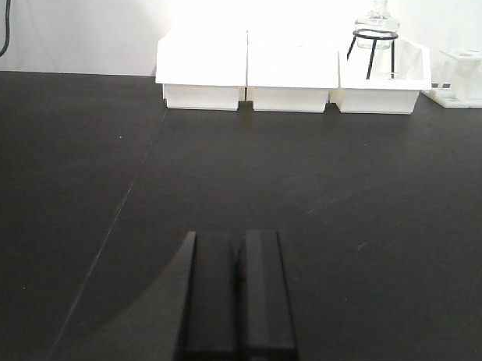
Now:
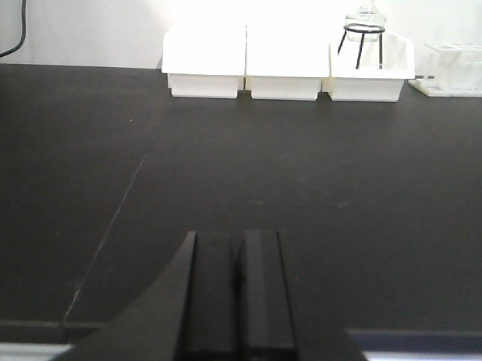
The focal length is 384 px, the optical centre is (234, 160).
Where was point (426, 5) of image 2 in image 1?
[440, 8]
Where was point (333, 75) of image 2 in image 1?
[342, 86]
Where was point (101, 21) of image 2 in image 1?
[92, 25]
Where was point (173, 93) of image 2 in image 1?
[168, 105]
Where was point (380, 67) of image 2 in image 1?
[393, 76]
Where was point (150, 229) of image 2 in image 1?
[135, 280]
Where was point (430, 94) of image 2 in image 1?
[446, 105]
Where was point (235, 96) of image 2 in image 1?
[235, 108]
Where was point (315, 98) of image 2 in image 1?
[322, 110]
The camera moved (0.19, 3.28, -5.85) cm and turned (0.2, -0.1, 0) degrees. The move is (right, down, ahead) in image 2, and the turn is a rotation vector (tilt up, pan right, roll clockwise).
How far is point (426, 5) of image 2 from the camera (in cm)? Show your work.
Match in image 1: (440, 8)
Lens distortion: small
Without the rotation = (440, 8) rotated by (-0.2, 0.1, 0) degrees = (441, 9)
Shift in x = 441 - 426 = 15 px
Pixels from centre = 441 - 234 = 207 px
Depth = (focal length × move right - pixels from centre × move ahead) / shift = (384 × 0.19 - 207 × (-5.85)) / 15 = (72.96 - (-1210.95)) / 15 = 1283.91 / 15 = 85.6 cm
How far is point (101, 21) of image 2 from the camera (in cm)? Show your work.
Match in image 1: (92, 25)
Lens distortion: small
Without the rotation = (92, 25) rotated by (-0.2, 0.1, 0) degrees = (93, 27)
Shift in x = 93 - 101 = -8 px, too small to triangulate
Estimated depth ≈ 88.0 cm
